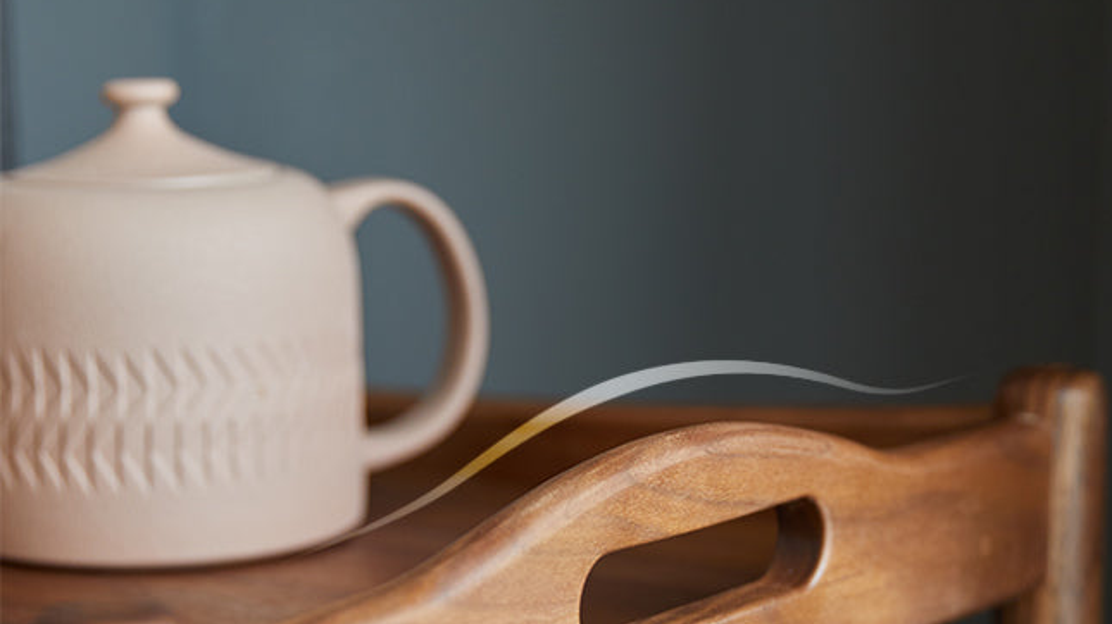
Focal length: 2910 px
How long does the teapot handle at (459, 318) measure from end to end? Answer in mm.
About 95 mm.
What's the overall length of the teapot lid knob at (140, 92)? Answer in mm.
About 27 mm.
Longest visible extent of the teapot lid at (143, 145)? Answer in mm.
About 90 mm.
